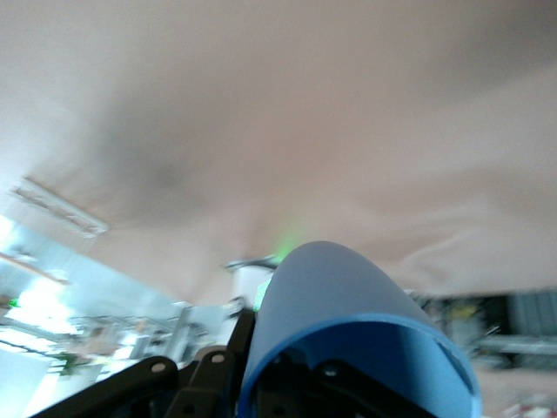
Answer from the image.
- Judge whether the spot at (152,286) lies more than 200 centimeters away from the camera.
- nope
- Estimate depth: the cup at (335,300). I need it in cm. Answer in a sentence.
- It's 12.0 centimeters away.
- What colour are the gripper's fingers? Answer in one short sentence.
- The gripper's fingers are black.
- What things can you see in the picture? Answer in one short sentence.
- There is a cup-like object, black gripper fingers, a pale creased surface, a long light fixture and a blurry, cluttered room.
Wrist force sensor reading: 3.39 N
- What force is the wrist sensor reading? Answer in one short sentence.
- The wrist force sensor reads 3.39 N.
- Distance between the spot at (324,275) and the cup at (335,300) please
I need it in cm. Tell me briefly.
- roughly 2.7 centimeters
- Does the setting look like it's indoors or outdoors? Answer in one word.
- Indoors
